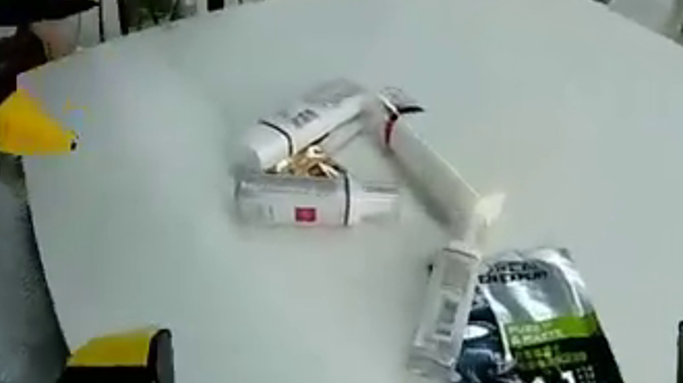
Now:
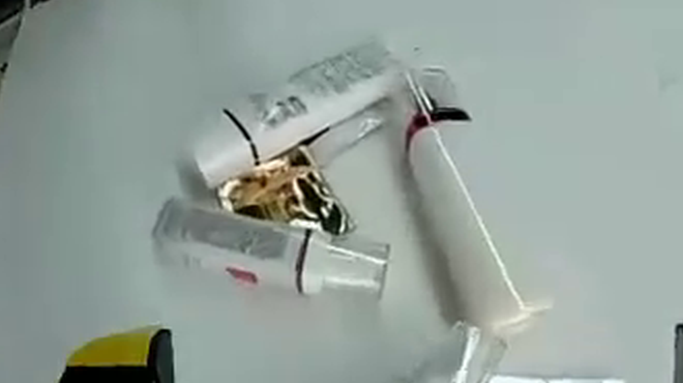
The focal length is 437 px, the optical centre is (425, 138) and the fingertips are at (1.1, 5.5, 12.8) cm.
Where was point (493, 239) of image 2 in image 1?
[460, 174]
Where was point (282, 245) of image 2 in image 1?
[334, 186]
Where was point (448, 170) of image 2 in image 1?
[419, 142]
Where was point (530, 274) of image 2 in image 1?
[489, 185]
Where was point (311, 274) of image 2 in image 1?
[355, 202]
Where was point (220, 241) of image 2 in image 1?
[290, 190]
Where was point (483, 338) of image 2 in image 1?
[474, 220]
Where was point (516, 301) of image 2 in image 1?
[482, 194]
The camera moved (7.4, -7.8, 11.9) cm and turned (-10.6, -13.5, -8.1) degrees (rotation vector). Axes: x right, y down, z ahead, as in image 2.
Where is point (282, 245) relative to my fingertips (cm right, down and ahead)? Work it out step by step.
Same point in image 1: (334, 186)
Lens distortion: small
Corrected for the turn = (334, 186) rotated by (10.6, 13.5, 8.1) degrees = (438, 99)
Shift in x = 438 - 282 = 156 px
Pixels from centre = 438 - 425 = 13 px
Depth = (focal length * move right - pixels from centre * move ahead) / shift = (437 * 7.4 - 13 * 11.9) / 156 = (3233.8 - 154.7) / 156 = 3079.1 / 156 = 19.7 cm
Right of the camera: about -6.8 cm
Down from the camera: about 5.1 cm
From the fingertips = (right, down, depth) - fingertips = (-6.8, 5.1, 19.7) - (1.1, 5.5, 12.8) = (-7.9, -0.4, 6.9) cm
Between the fingers? no
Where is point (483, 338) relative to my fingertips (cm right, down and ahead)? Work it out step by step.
Same point in image 1: (474, 220)
Lens distortion: large, but it has little effect on this depth
Corrected for the turn = (474, 220) rotated by (10.6, 13.5, 8.1) degrees = (574, 154)
Shift in y = 154 - 338 = -184 px
Pixels from centre = 154 - 138 = 16 px
Depth = (focal length * move down - pixels from centre * move ahead) / shift = (437 * (-7.8) - 16 * 11.9) / (-184) = (-3408.6 - 190.4) / (-184) = -3599 / (-184) = 19.6 cm
Right of the camera: about 2.8 cm
Down from the camera: about 9.8 cm
From the fingertips = (right, down, depth) - fingertips = (2.8, 9.8, 19.6) - (1.1, 5.5, 12.8) = (1.7, 4.3, 6.8) cm
Between the fingers? no
